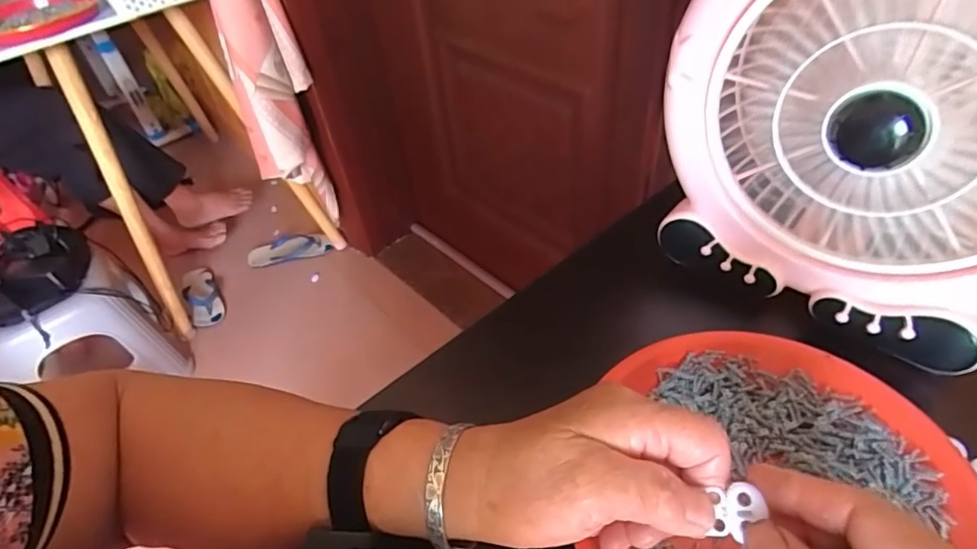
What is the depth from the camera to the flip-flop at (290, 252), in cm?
162.1
